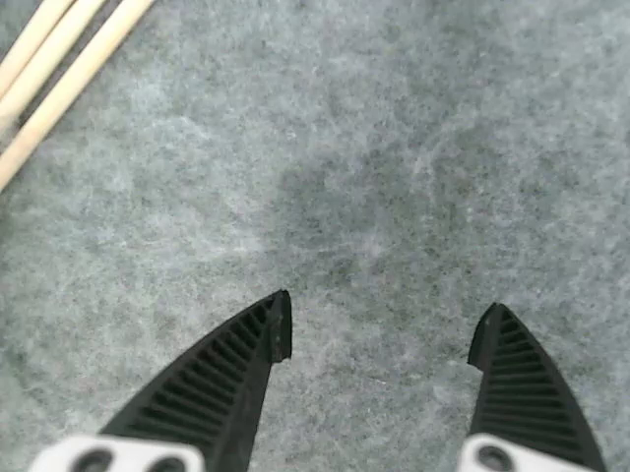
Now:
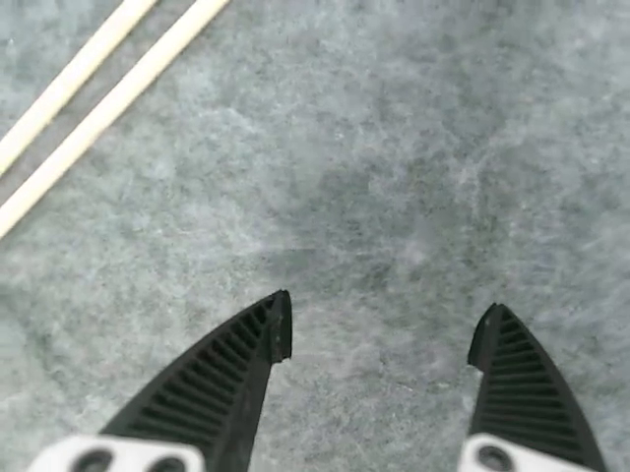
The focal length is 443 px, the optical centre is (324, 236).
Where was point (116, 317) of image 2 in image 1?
[88, 331]
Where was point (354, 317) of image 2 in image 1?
[321, 314]
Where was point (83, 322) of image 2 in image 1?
[57, 337]
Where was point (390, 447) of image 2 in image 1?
[368, 442]
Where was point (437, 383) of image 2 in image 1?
[409, 375]
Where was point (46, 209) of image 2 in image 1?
[12, 230]
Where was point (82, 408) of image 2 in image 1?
[63, 423]
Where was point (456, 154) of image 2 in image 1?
[410, 144]
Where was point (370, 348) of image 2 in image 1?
[340, 344]
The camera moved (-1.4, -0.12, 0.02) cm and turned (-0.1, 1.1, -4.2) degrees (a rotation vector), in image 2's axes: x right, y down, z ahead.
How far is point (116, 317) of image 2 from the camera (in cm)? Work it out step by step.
Match in image 1: (88, 331)
Lens distortion: small
Without the rotation = (88, 331) rotated by (0.1, -1.1, 4.2) degrees = (71, 313)
Shift in x = 71 - 116 = -45 px
Pixels from centre = 71 - 324 = -253 px
Depth = (focal length * move right - pixels from centre * move ahead) / shift = (443 * (-1.4) - (-253) * 0.02) / (-45) = (-620.2 - (-5.06)) / (-45) = -615.14 / (-45) = 13.7 cm
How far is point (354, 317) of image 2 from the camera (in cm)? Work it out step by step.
Match in image 1: (321, 314)
Lens distortion: small
Without the rotation = (321, 314) rotated by (0.1, -1.1, 4.2) degrees = (307, 312)
Shift in x = 307 - 354 = -47 px
Pixels from centre = 307 - 324 = -17 px
Depth = (focal length * move right - pixels from centre * move ahead) / shift = (443 * (-1.4) - (-17) * 0.02) / (-47) = (-620.2 - (-0.34)) / (-47) = -619.86 / (-47) = 13.2 cm
